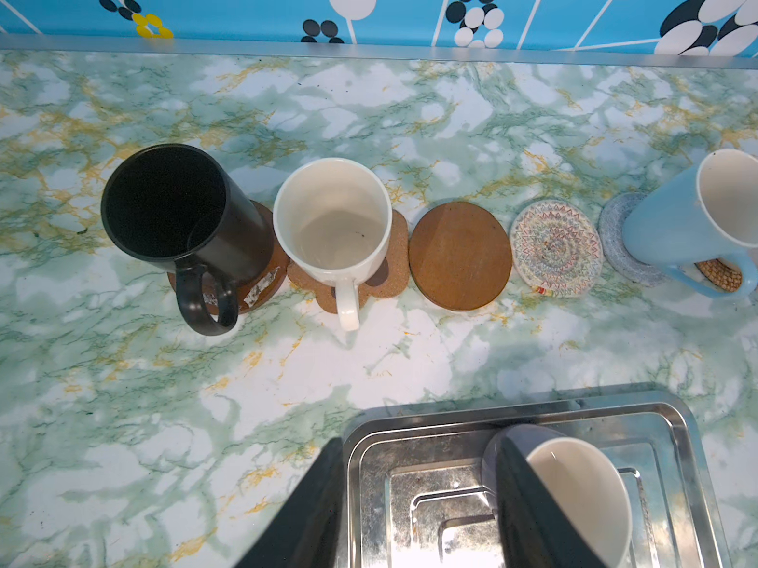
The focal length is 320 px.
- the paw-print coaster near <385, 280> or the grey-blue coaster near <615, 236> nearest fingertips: paw-print coaster
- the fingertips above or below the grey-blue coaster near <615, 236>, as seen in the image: below
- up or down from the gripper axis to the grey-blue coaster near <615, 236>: down
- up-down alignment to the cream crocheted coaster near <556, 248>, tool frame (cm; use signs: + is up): -5
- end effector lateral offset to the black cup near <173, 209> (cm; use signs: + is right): -20
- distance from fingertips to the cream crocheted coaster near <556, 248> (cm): 31
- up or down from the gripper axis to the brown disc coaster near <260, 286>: down
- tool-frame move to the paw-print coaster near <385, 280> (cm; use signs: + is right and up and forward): -3, -7, 23
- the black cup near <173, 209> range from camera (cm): 27
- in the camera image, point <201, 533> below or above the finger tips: below
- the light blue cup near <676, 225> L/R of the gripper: right
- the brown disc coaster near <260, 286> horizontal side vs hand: left
